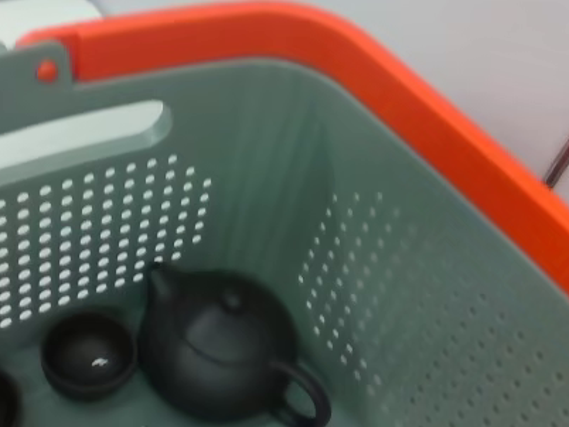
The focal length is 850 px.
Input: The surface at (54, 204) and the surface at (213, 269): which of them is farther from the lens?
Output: surface at (213, 269)
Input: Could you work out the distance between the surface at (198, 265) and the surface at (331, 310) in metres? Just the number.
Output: 0.074
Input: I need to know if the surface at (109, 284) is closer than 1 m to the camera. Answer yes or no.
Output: yes
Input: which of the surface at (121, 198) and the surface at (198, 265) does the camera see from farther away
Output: surface at (198, 265)
